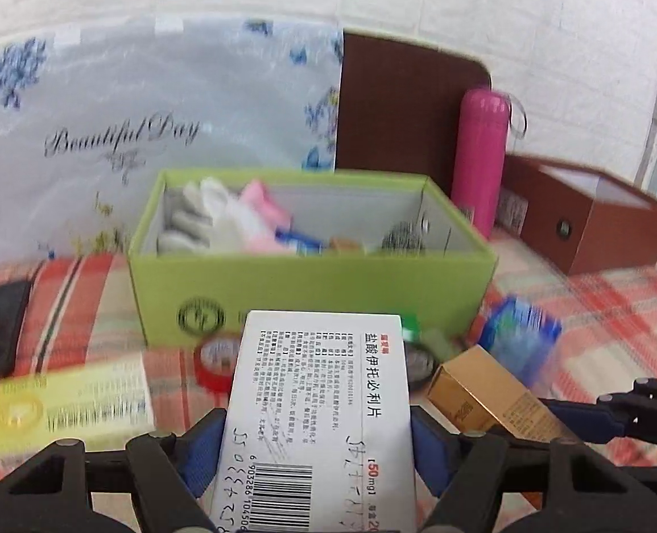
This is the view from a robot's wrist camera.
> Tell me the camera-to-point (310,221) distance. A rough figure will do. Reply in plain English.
Somewhere near 0.44 m.
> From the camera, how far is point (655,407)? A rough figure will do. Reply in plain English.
Close to 0.14 m.
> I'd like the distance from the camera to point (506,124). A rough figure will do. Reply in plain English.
I'd say 0.47 m.
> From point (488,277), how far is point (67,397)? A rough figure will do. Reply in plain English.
Around 0.33 m.
